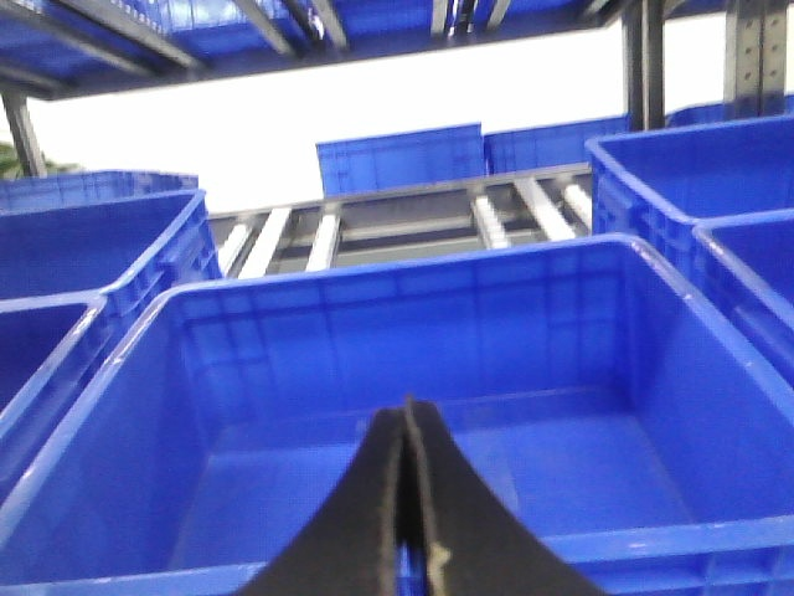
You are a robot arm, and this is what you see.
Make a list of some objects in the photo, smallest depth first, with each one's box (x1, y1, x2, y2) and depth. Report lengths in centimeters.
blue plastic bin: [695, 210, 794, 385]; 52.0 cm
blue plastic bin: [0, 294, 113, 502]; 56.8 cm
blue plastic bin: [0, 236, 794, 596]; 57.0 cm
blue plastic bin: [588, 117, 794, 276]; 81.8 cm
blue plastic bin: [0, 190, 221, 329]; 86.6 cm
blue plastic bin: [316, 124, 485, 196]; 146.6 cm
blue plastic bin: [0, 170, 197, 215]; 153.6 cm
blue plastic bin: [484, 117, 628, 174]; 172.8 cm

